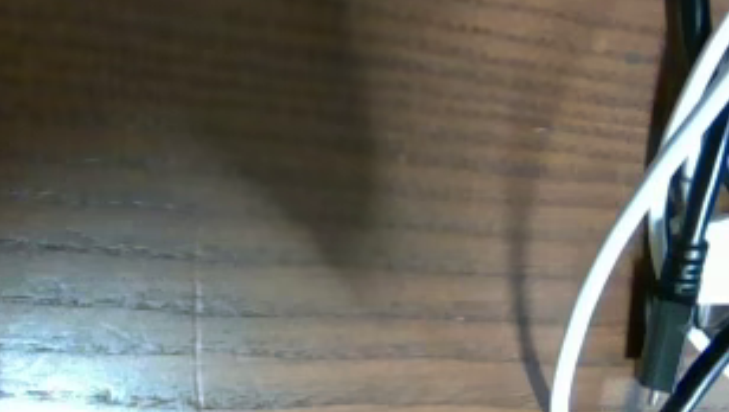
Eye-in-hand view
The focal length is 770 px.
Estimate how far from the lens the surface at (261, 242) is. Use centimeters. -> 11.5 cm
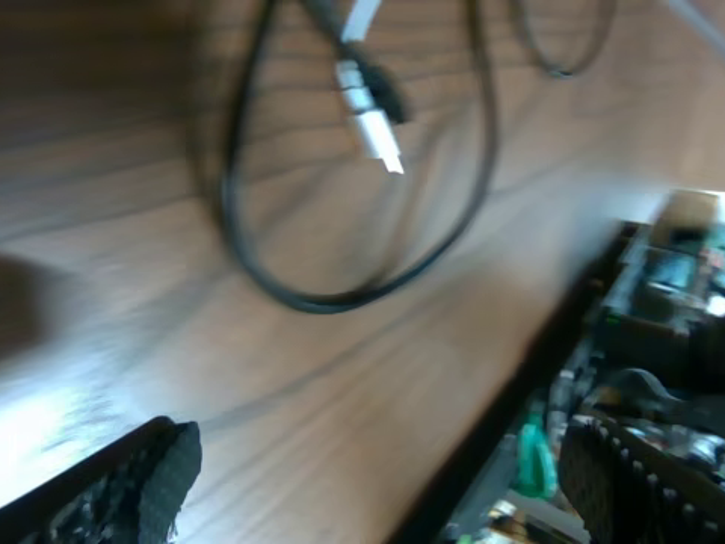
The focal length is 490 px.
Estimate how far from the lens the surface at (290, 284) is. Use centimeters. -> 15.7 cm
